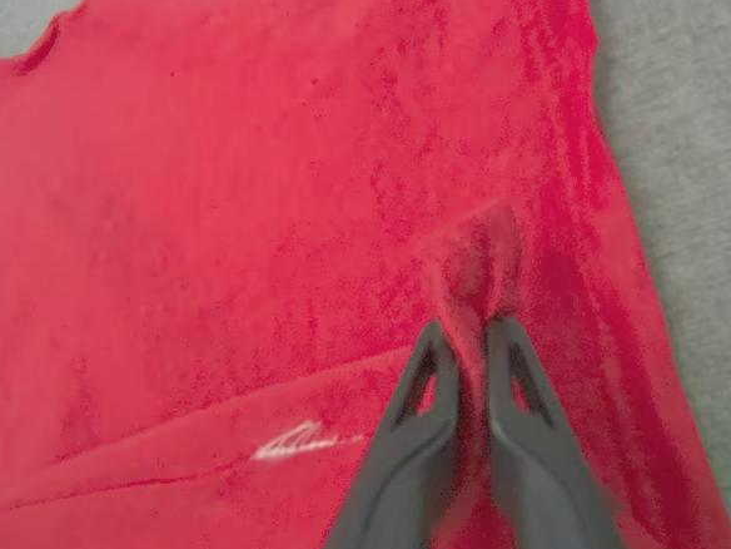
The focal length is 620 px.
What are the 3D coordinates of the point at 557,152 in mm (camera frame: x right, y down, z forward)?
(43, -28, 136)

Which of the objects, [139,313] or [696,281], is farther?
[139,313]

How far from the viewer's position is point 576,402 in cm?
11.8

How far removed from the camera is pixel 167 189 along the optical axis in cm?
19.9

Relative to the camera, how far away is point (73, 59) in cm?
25.7

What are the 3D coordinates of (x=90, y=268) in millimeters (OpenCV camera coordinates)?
(-82, -1, 201)

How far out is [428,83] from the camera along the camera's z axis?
15.8 centimetres

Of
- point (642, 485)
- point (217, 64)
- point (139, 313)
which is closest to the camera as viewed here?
point (642, 485)

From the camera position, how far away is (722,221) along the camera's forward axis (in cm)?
11.8

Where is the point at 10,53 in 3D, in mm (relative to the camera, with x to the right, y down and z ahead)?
(-159, -100, 306)

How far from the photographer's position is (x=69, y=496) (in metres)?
0.173

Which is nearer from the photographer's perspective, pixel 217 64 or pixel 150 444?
pixel 150 444

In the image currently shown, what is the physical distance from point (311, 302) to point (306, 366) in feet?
0.054

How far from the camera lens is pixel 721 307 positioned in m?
0.113

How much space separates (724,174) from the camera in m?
0.121

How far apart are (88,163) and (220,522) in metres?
0.134

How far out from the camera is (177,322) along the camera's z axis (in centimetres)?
17.7

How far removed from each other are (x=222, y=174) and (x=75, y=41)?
0.380 feet

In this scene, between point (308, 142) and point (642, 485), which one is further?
point (308, 142)

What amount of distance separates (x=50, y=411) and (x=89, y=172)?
79 mm

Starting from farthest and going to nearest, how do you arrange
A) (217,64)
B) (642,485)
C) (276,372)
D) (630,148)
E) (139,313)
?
1. (217,64)
2. (139,313)
3. (276,372)
4. (630,148)
5. (642,485)

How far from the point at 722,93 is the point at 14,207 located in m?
0.227
